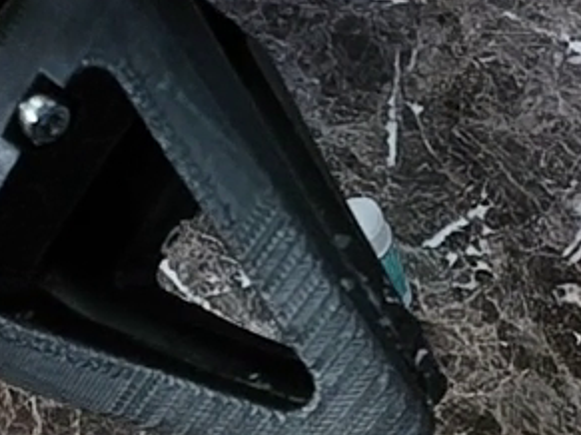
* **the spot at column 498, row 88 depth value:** 381 mm
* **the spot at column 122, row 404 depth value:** 86 mm
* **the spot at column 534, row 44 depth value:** 390 mm
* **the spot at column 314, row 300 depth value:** 81 mm
